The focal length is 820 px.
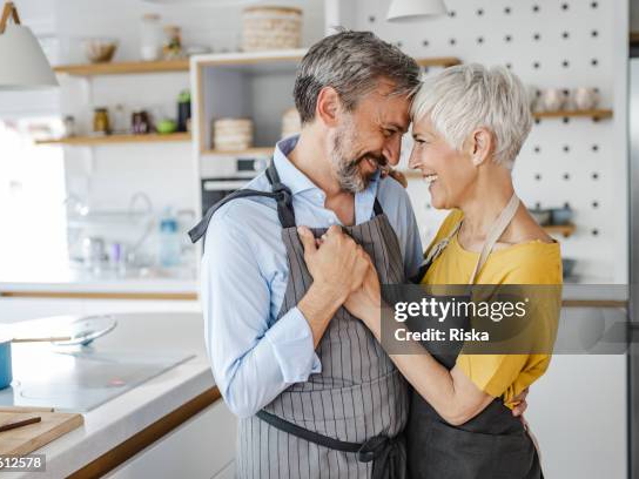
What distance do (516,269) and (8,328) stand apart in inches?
68.5

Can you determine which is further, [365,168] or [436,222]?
[436,222]

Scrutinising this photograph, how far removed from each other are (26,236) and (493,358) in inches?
195

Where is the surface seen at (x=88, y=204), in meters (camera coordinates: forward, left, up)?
(5.26, 1.48, 0.22)

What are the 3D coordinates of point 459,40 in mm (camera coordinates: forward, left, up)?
(4183, -713, 1012)

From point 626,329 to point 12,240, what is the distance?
4.14m

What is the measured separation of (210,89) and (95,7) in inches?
48.2

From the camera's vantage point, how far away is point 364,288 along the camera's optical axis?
150cm

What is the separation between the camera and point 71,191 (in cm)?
528

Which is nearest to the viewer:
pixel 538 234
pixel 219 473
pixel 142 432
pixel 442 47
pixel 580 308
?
pixel 538 234

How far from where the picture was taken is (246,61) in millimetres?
4377

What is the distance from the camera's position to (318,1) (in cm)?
479

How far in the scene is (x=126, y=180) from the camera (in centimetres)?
521

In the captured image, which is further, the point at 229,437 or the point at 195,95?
the point at 195,95

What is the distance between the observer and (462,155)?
153 centimetres

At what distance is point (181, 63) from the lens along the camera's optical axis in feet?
15.4

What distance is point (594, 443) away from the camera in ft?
11.1

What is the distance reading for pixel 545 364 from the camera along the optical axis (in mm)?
1490

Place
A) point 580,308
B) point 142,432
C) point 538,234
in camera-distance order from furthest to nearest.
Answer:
point 580,308, point 142,432, point 538,234

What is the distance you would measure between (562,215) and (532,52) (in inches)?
32.8

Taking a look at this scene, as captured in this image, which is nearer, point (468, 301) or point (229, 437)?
point (468, 301)

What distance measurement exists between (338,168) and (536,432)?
2.18 m

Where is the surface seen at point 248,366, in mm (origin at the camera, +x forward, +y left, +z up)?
(1438, 124, -223)
